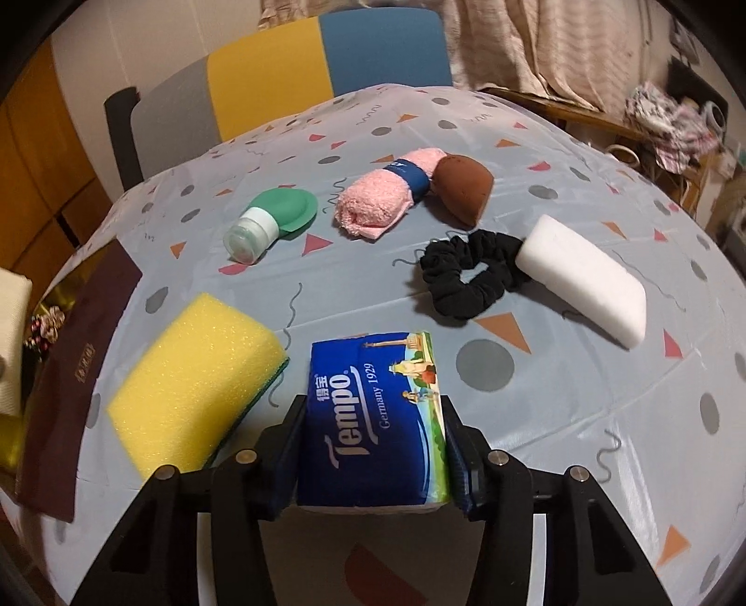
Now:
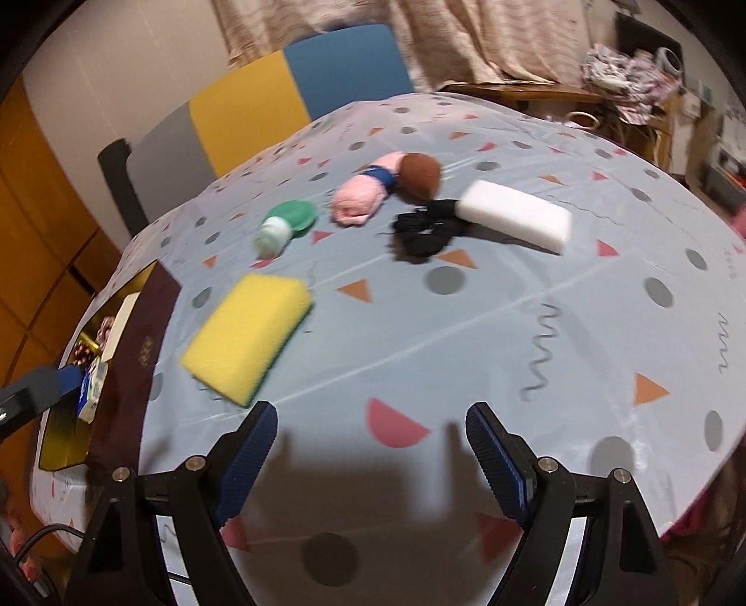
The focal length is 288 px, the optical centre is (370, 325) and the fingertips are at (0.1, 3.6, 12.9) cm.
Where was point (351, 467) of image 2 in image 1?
out of view
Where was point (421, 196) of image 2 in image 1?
[464, 219]
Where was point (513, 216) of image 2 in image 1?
[591, 288]
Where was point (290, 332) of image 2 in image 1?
[248, 405]
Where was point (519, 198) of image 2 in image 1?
[596, 260]
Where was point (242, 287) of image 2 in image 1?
[194, 311]
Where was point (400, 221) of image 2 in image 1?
[436, 257]
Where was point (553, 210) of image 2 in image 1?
[631, 286]
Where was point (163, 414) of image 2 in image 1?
[96, 457]
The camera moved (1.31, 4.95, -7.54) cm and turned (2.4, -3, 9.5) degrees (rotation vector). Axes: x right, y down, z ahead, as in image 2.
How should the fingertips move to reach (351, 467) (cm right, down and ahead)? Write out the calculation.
Match in image 1: out of view, so can't triangulate
Depth by eye: about 14.0 cm
Right of the camera: about -1.0 cm
Down from the camera: about 7.6 cm
From the fingertips = (right, down, depth) - fingertips = (-1.0, 7.6, 14.0) - (0.1, 3.6, 12.9) = (-1.1, 4.0, 1.1) cm
Is that point where the fingertips would close? no
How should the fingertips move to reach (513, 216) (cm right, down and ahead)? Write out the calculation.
Match in image 1: (591, 288)
Lens distortion: too large to triangulate
Depth by eye: about 20.0 cm
Right of the camera: about 11.6 cm
Down from the camera: about -8.9 cm
From the fingertips = (right, down, depth) - fingertips = (11.6, -8.9, 20.0) - (0.1, 3.6, 12.9) = (11.5, -12.5, 7.1) cm
Is that point where the fingertips would close? no
